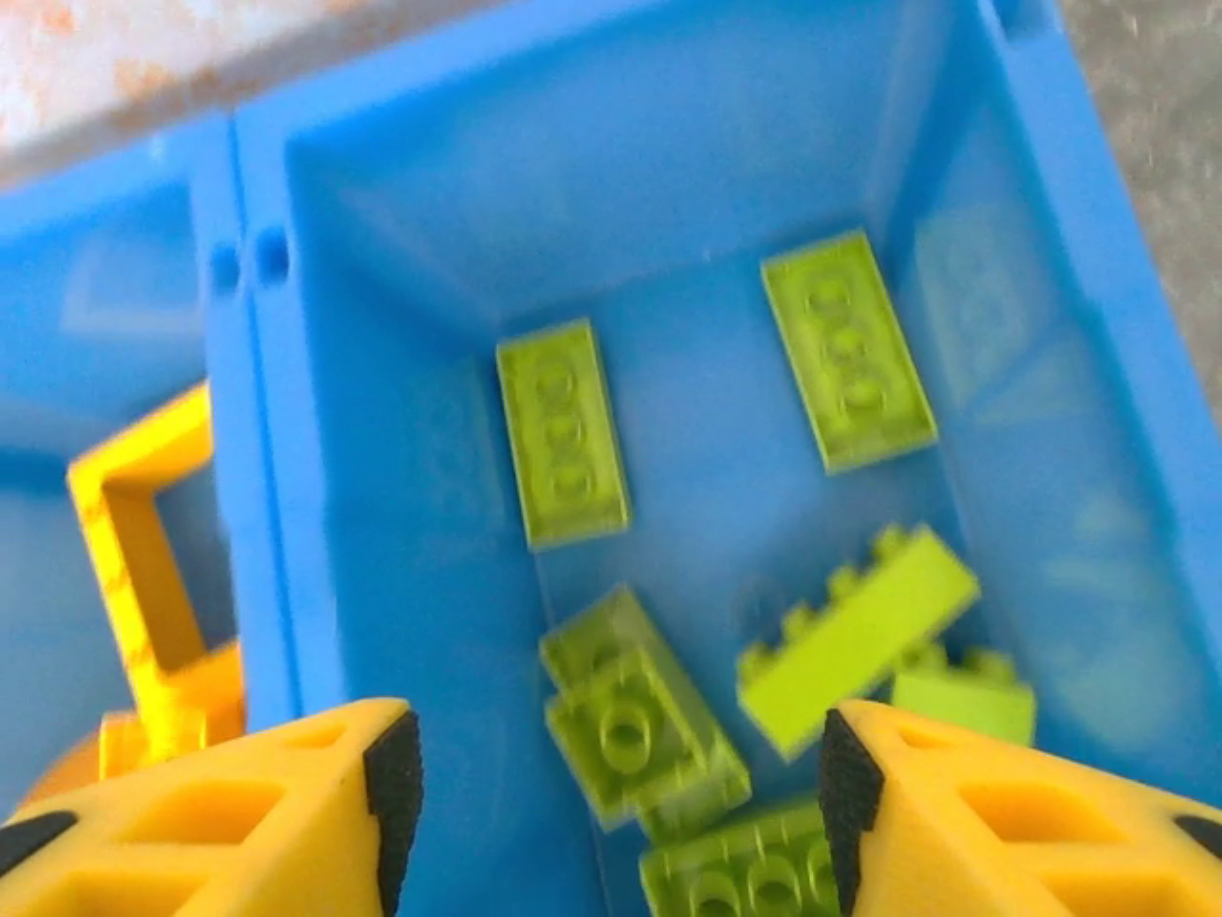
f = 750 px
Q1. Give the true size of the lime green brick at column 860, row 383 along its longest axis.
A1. Maybe 0.065 metres.

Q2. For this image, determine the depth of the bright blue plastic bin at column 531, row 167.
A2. Depth: 0.174 metres.

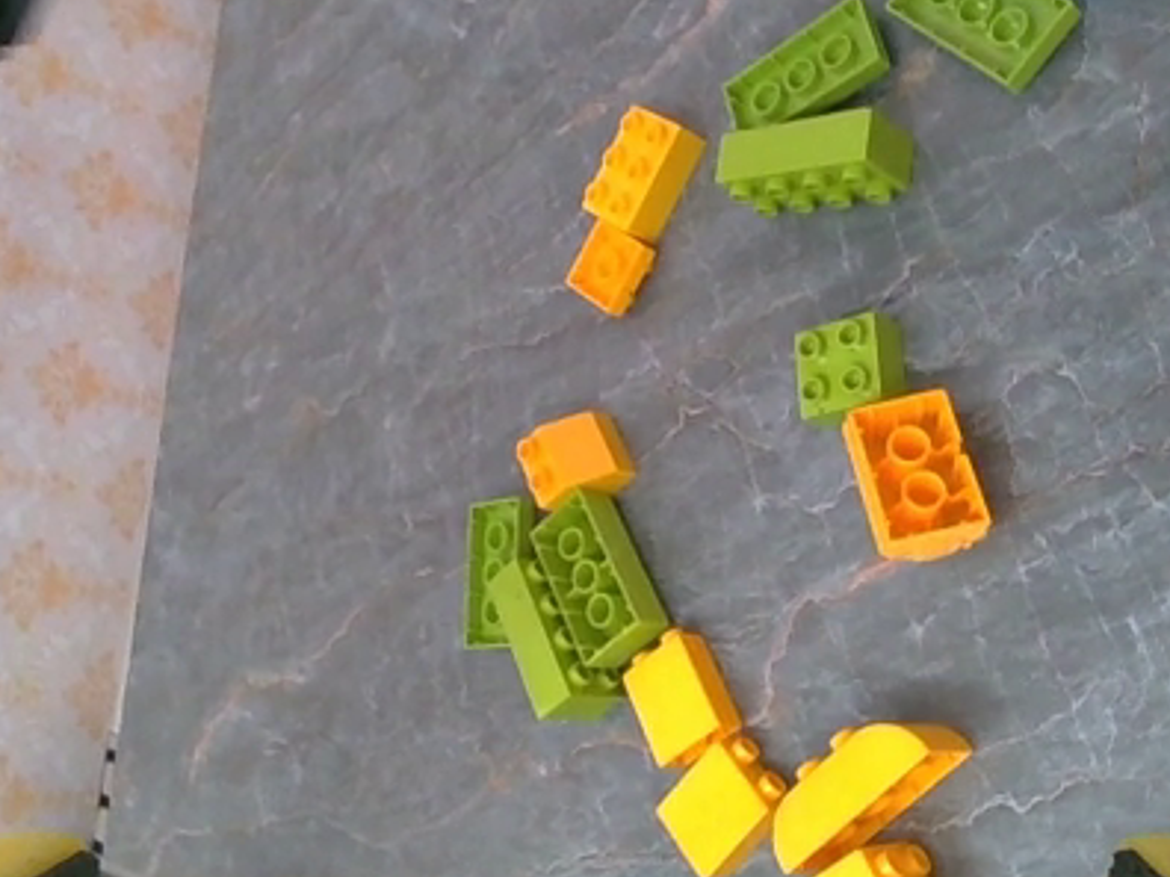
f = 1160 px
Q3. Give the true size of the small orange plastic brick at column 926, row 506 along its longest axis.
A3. Maybe 0.052 metres.

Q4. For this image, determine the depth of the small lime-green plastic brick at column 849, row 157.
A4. Depth: 0.391 metres.

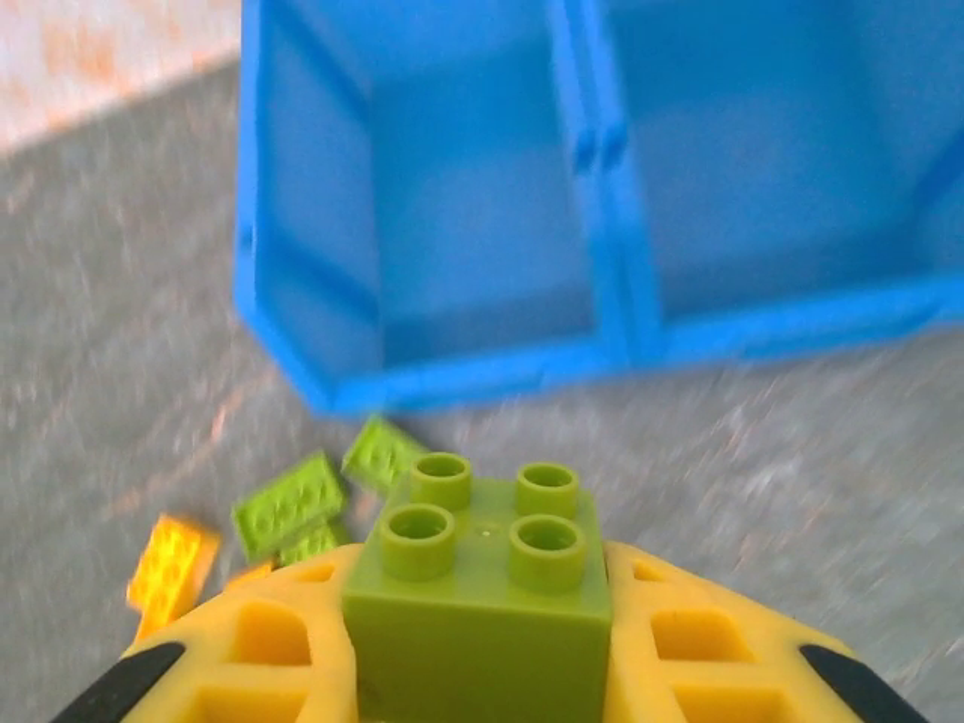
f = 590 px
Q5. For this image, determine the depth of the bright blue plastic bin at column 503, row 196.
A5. Depth: 0.340 metres.

